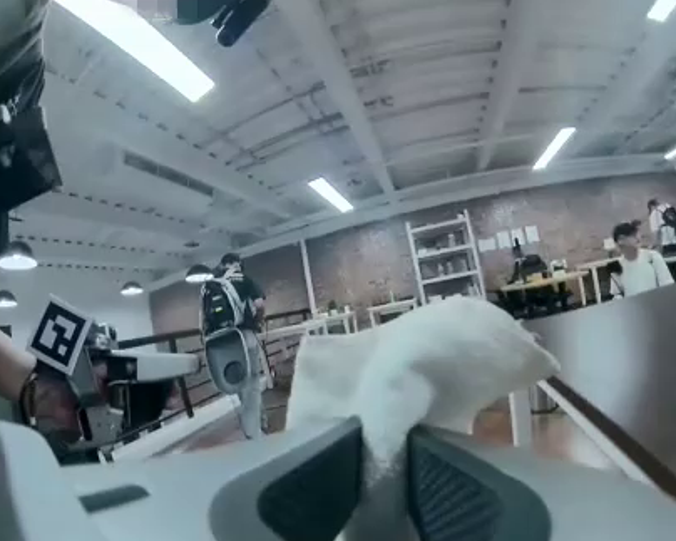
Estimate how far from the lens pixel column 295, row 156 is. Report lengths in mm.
3420 mm

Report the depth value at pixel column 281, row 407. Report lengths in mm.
2525 mm

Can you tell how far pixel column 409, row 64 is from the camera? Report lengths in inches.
78.9 in

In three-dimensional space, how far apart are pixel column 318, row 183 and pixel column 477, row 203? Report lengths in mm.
3017 mm

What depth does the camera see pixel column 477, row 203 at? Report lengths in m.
4.165 m

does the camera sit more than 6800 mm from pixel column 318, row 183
No

